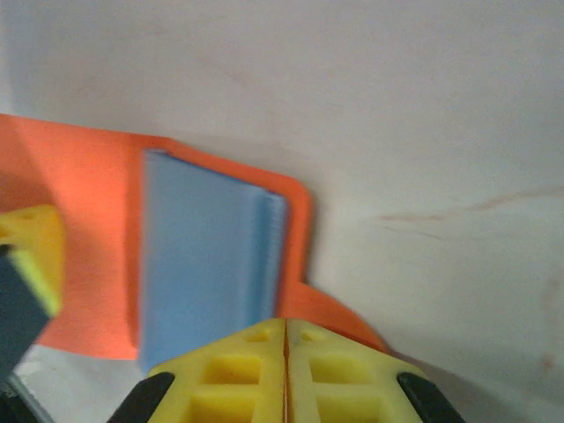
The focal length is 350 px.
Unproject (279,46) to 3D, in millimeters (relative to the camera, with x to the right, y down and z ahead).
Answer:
(0, -46, 96)

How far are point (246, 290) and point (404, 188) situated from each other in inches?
2.21

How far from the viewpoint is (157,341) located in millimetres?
140

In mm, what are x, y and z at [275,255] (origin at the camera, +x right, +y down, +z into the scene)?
(-1, 13, 100)

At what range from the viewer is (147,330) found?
14.3 cm

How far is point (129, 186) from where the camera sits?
5.35 inches

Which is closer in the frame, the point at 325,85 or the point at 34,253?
the point at 325,85

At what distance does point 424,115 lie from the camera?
3.02 inches

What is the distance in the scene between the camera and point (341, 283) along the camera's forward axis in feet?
0.315

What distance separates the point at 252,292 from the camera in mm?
106

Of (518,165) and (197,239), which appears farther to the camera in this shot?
(197,239)

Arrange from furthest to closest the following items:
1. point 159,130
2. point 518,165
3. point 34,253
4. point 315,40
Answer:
point 159,130 > point 34,253 > point 315,40 > point 518,165

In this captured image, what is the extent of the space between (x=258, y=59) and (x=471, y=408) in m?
0.106

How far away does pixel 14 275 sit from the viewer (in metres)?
0.106

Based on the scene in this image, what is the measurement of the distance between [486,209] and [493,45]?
32mm

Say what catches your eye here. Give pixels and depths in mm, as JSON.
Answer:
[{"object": "grey-blue sleeves", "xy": [207, 256], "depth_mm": 115}]

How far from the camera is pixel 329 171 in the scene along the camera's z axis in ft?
0.306

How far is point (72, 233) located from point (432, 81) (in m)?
0.142
